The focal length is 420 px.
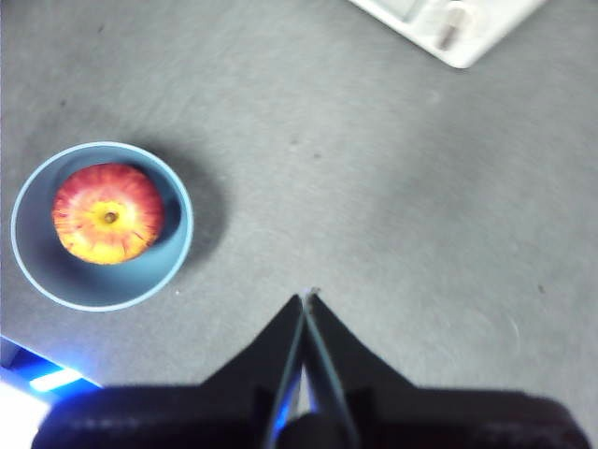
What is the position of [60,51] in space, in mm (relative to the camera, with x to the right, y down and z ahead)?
(-211, -147, 362)

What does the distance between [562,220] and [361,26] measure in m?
0.276

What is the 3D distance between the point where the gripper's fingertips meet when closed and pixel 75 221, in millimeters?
221

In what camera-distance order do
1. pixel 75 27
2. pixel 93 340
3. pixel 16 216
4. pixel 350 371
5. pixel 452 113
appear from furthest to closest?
pixel 452 113
pixel 75 27
pixel 93 340
pixel 16 216
pixel 350 371

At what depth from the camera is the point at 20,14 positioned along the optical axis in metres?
0.360

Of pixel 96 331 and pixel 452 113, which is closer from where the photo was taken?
pixel 96 331

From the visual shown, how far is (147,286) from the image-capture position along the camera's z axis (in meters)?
0.311

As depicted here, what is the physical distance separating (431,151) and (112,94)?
0.294 meters

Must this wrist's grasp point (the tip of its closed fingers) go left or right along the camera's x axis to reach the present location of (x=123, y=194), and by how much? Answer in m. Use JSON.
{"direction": "left", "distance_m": 0.128}

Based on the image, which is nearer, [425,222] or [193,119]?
[193,119]

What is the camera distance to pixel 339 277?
38.0cm

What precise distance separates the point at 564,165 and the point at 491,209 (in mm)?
96

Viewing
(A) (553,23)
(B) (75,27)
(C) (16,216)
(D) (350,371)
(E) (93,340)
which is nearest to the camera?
(D) (350,371)

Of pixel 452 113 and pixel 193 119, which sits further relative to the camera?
pixel 452 113

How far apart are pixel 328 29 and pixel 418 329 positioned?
11.59 inches

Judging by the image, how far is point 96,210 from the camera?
11.54 inches

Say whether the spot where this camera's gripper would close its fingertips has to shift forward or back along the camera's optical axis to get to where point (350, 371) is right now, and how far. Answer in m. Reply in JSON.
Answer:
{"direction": "back", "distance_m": 0.050}

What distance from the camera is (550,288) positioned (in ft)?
1.350

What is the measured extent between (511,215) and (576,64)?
185 mm

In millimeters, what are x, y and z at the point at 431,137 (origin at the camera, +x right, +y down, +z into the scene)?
(121, -83, 409)

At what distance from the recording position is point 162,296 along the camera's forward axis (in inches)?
14.02

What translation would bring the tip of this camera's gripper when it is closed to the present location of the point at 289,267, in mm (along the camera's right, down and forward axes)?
(-15, 14, 241)

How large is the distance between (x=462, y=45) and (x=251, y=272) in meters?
0.265

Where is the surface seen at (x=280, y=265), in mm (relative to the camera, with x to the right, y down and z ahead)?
(-23, 37, 373)

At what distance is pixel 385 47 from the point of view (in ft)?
1.349

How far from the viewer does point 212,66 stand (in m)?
0.382

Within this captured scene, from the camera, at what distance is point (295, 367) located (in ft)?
0.333
